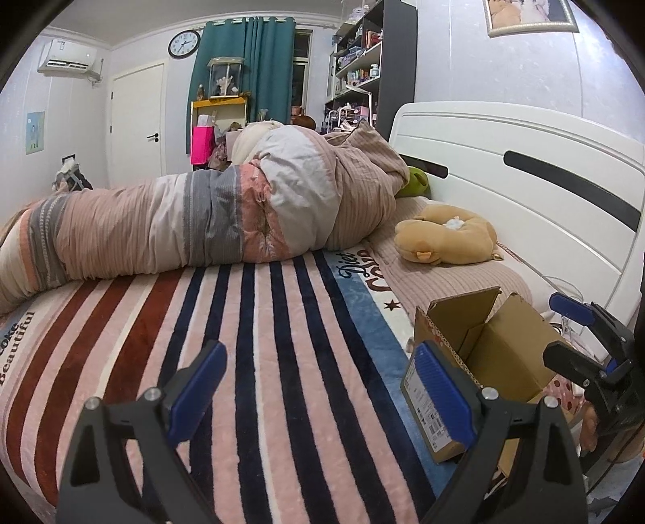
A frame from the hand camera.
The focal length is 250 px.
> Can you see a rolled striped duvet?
Yes.
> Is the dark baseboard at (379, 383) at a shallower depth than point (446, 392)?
Not in view.
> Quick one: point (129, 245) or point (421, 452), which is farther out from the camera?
Point (129, 245).
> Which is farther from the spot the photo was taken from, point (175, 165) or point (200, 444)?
Point (175, 165).
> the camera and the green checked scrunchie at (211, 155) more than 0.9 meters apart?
Not visible.
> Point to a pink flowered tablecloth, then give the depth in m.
Not in view.
